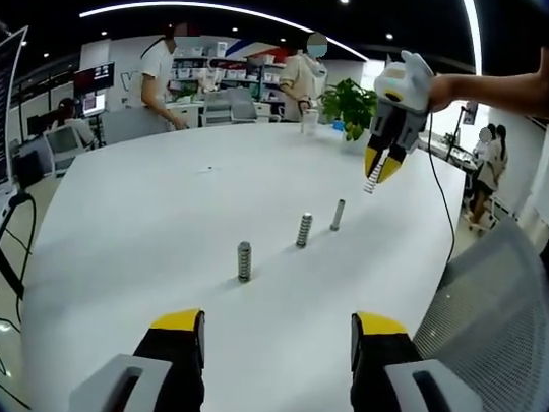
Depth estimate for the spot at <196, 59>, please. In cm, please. ~445.5 cm
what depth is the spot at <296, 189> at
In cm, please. ~50.8 cm
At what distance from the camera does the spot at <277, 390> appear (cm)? ~14.6 cm
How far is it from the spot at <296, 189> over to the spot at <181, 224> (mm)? ~275 mm
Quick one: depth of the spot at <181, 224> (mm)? ~352 mm
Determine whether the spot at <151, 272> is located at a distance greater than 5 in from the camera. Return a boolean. True
